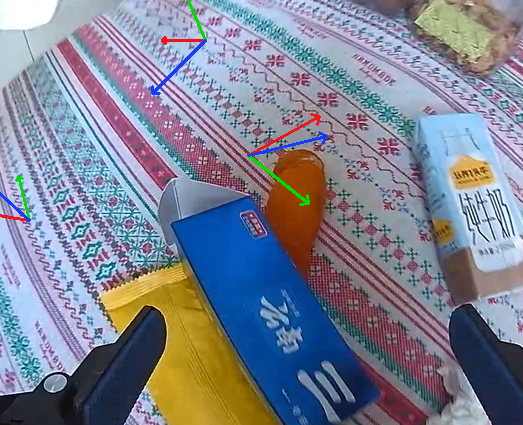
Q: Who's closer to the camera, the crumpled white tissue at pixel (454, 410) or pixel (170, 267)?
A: The crumpled white tissue at pixel (454, 410).
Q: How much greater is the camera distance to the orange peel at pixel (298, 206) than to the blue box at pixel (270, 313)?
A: 5.9 cm.
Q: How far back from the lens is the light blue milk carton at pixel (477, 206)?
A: 16.8 cm.
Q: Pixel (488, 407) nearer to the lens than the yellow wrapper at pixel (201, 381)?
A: Yes.
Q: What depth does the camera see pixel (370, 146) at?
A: 22.5 cm.
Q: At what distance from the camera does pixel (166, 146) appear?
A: 23.4 cm.
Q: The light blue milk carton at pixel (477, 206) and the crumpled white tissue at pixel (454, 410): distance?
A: 11.3 cm.
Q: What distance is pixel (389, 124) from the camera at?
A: 23.2 cm.
